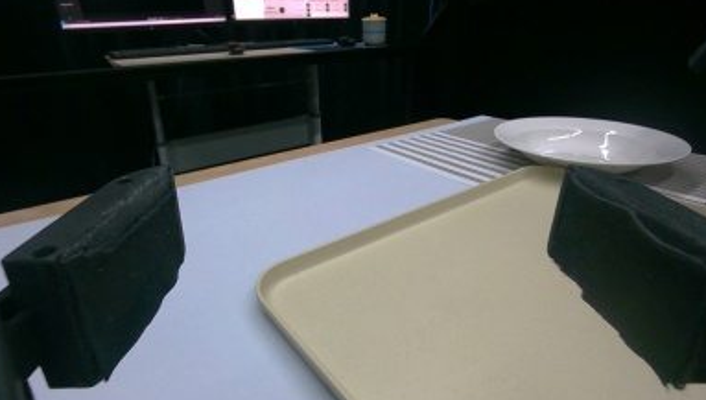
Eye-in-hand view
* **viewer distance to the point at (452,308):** 269 mm
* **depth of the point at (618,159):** 518 mm
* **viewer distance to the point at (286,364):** 231 mm
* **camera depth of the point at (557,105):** 886 mm
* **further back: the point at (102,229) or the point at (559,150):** the point at (559,150)
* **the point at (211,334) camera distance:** 254 mm
